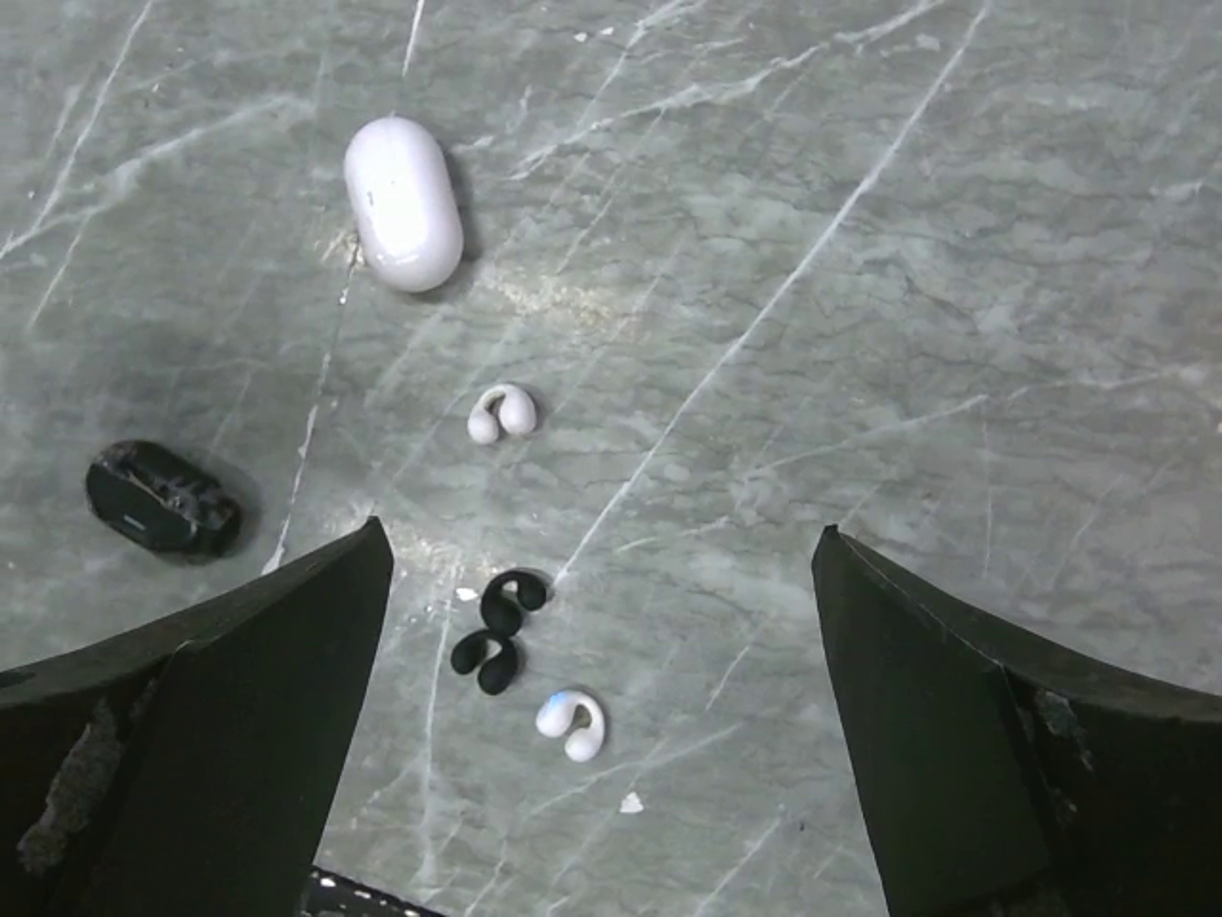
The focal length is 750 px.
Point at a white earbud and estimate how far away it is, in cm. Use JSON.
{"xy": [554, 721], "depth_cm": 29.0}
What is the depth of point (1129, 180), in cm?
27.0
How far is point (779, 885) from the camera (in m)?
0.29
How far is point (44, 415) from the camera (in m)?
0.33
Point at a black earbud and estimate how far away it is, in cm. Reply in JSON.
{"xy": [499, 669], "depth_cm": 29.5}
